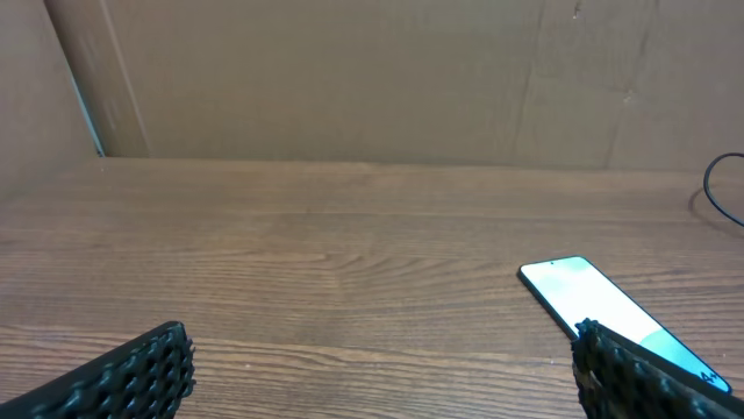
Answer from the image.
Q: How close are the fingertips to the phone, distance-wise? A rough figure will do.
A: Roughly 31 centimeters.
